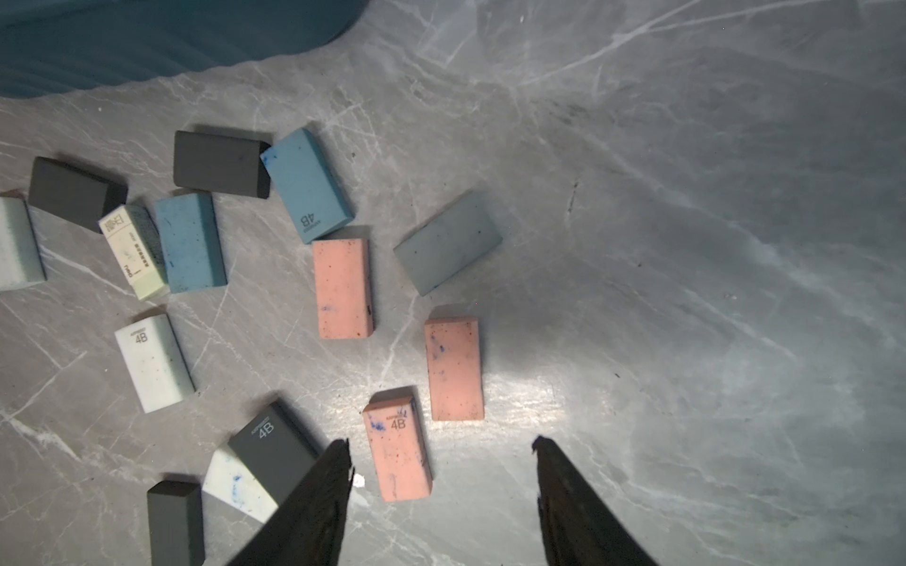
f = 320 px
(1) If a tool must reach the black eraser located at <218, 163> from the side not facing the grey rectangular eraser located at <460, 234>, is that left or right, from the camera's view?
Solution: left
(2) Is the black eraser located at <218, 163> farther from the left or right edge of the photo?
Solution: right
